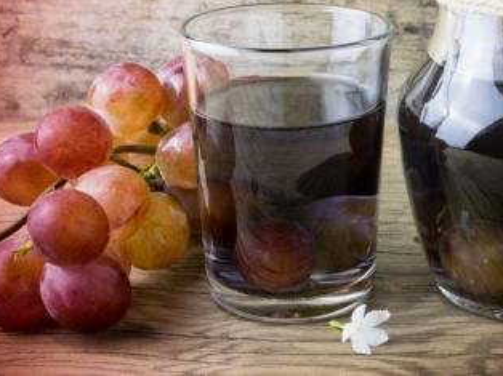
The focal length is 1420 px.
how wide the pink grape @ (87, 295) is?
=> 0.026 meters.
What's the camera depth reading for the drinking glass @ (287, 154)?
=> 0.414 meters.
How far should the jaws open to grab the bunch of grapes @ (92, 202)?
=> 0.065 meters.
